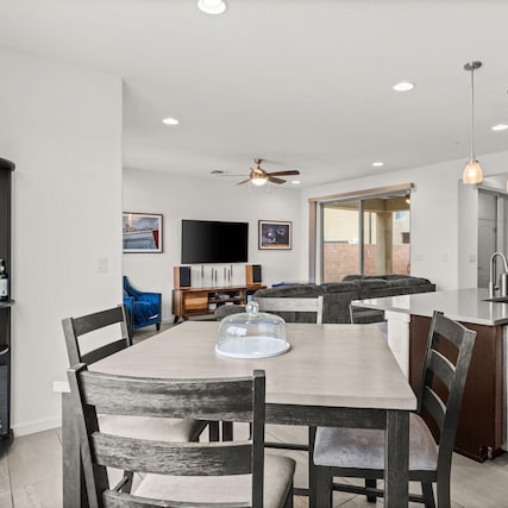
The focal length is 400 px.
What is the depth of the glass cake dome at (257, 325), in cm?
153.2
